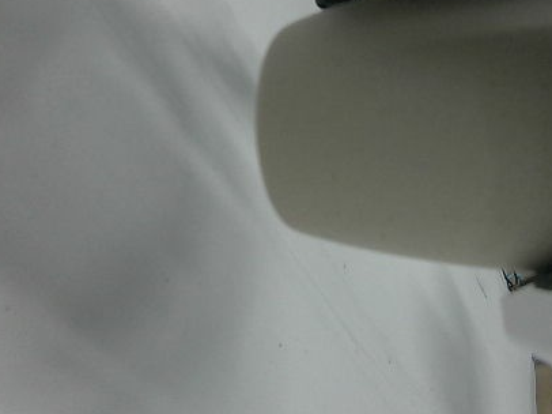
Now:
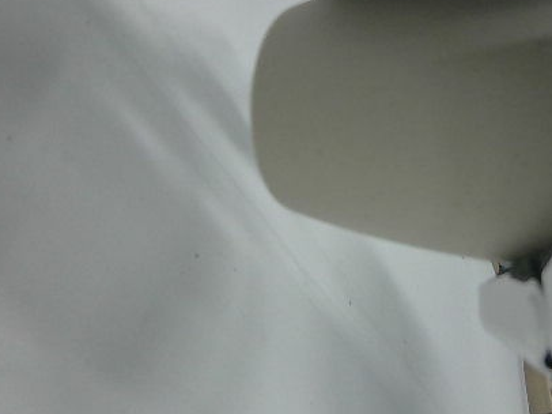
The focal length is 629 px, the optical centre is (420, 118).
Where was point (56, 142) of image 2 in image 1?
[202, 210]
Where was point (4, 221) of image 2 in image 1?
[172, 280]
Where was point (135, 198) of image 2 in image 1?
[252, 248]
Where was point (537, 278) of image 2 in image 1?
on the gripper
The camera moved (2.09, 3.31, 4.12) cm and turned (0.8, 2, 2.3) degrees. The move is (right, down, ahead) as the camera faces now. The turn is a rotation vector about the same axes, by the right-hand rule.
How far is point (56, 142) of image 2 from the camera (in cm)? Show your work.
Match in image 1: (202, 210)
Lens distortion: small
Without the rotation = (202, 210) rotated by (-0.8, -2, -2.3) degrees = (181, 229)
Disparity in x = 181 - 56 = 125 px
Pixels from centre = 181 - 420 = -239 px
Depth = (focal length * move right - pixels from centre * move ahead) / disparity = (629 * 2.09 - (-239) * 4.12) / 125 = (1314.61 - (-984.68)) / 125 = 2299.29 / 125 = 18.4 cm
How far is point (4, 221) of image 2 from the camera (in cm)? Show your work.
Match in image 1: (172, 280)
Lens distortion: small
Without the rotation = (172, 280) rotated by (-0.8, -2, -2.3) degrees = (152, 302)
Disparity in x = 152 - 4 = 148 px
Pixels from centre = 152 - 420 = -268 px
Depth = (focal length * move right - pixels from centre * move ahead) / disparity = (629 * 2.09 - (-268) * 4.12) / 148 = (1314.61 - (-1104.16)) / 148 = 2418.77 / 148 = 16.3 cm
